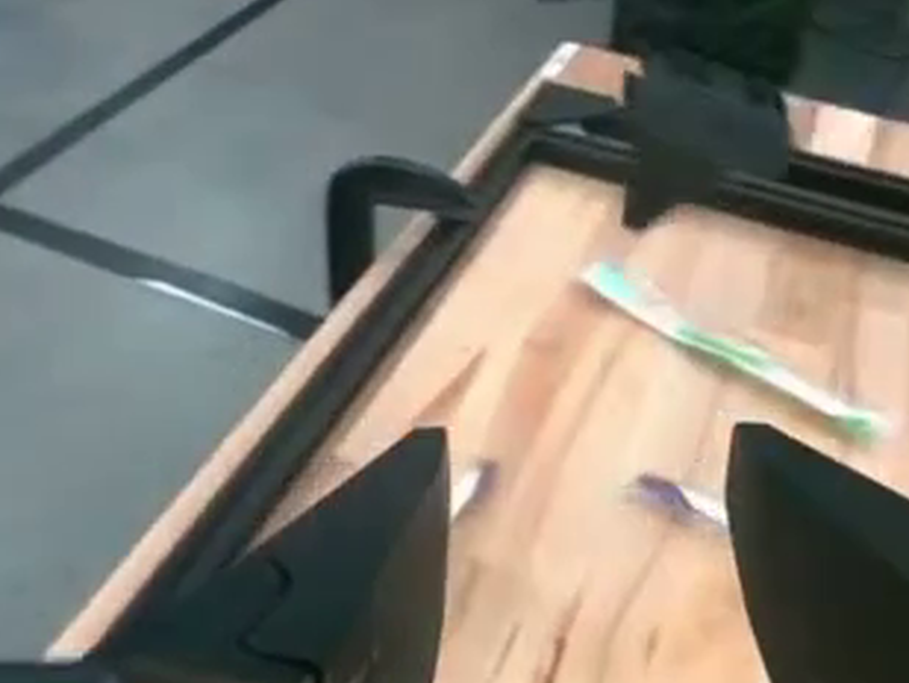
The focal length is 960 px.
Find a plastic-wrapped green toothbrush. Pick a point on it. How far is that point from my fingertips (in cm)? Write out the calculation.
Where the fingertips would meet: at (600, 461), depth ≈ 11.0 cm
Plastic-wrapped green toothbrush: at (613, 284), depth ≈ 58.6 cm
Forward = object depth - fingertip depth = 58.6 - 11.0 = 47.6 cm
Right of the fingertips ≈ 5.2 cm
Down from the fingertips ≈ -2.5 cm
Straight-line distance = √(forward² + right² + down²) = √(47.6² + 5.2² + (-2.5)²) = 47.9 cm
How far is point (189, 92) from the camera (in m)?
2.383
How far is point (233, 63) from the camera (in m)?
2.499
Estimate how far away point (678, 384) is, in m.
0.525
